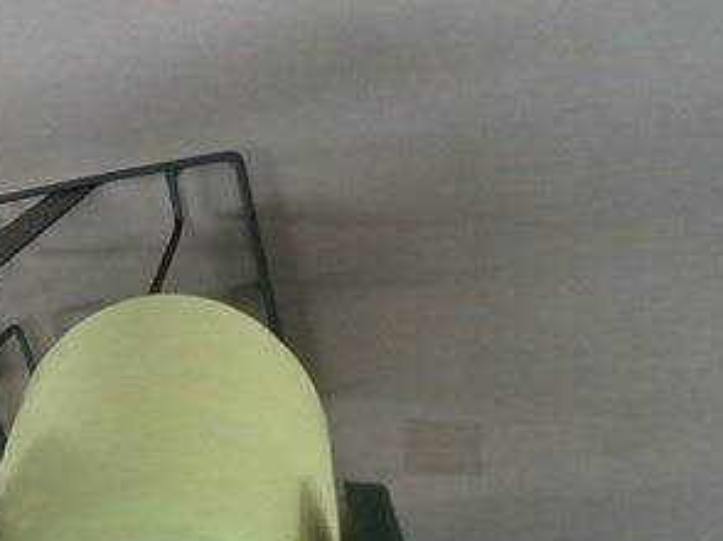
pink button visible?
no
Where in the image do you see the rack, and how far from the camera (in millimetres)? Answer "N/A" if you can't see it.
<97, 234>, 365 millimeters
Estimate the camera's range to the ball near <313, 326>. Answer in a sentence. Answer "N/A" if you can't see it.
N/A
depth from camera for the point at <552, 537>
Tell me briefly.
Looks like 402 millimeters.
